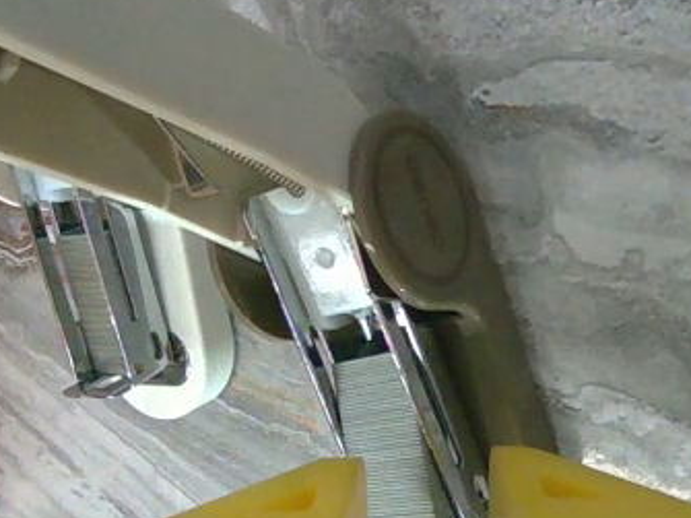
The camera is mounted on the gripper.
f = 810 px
Along the viewing direction, how far away is the surface at (19, 219) (m)? Tell me briefly.
Around 0.174 metres.
Give me the depth of the surface at (83, 320). (in m) Tell me briefly.
0.142 metres, roughly.
Please report the distance between the lens and the surface at (108, 265). (in m) Tell me briefly.
Around 0.132 metres.
